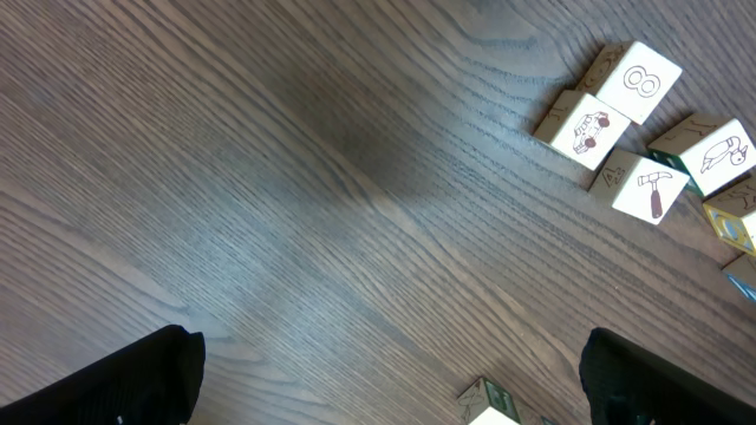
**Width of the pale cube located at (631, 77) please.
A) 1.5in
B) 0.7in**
A

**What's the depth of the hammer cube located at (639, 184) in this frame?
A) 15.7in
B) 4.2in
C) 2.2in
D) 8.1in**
D

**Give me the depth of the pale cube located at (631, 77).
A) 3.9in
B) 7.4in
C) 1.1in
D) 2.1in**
B

